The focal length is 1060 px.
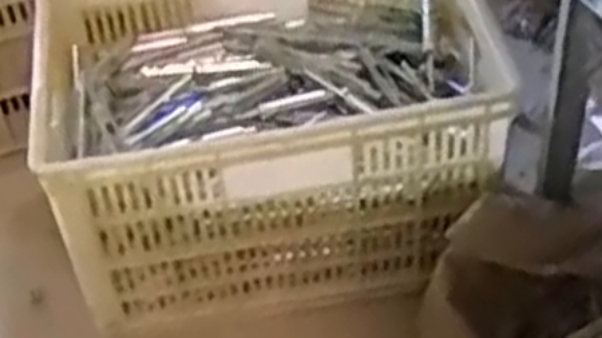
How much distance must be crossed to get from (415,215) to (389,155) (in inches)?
3.62

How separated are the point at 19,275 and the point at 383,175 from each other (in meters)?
0.505

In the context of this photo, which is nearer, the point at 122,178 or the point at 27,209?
the point at 122,178

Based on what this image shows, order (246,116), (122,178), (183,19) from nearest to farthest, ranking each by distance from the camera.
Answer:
(122,178)
(246,116)
(183,19)

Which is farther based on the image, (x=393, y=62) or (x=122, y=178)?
(x=393, y=62)

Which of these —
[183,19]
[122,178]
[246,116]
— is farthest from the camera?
[183,19]

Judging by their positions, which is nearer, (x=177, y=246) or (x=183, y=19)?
(x=177, y=246)

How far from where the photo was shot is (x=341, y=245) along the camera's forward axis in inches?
42.73

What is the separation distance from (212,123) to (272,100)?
8.1 centimetres

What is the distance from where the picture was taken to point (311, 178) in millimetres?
1009

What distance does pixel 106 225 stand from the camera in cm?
100.3

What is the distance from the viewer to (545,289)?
1.015m

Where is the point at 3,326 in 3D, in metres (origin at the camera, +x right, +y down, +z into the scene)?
(-0.363, 0.192, 1.287)

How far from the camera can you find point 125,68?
1.147 meters

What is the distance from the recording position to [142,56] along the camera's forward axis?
1168 millimetres

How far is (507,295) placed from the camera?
1.032 meters

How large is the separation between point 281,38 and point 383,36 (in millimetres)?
111

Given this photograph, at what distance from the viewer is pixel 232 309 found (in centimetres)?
112.7

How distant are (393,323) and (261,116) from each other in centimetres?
27.7

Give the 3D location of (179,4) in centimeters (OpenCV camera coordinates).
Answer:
(-13.3, -18.0, 118.7)

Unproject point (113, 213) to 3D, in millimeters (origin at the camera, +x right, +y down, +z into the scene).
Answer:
(-175, 41, 992)

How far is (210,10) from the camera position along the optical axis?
3.908 ft

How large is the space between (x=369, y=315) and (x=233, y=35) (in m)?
0.343
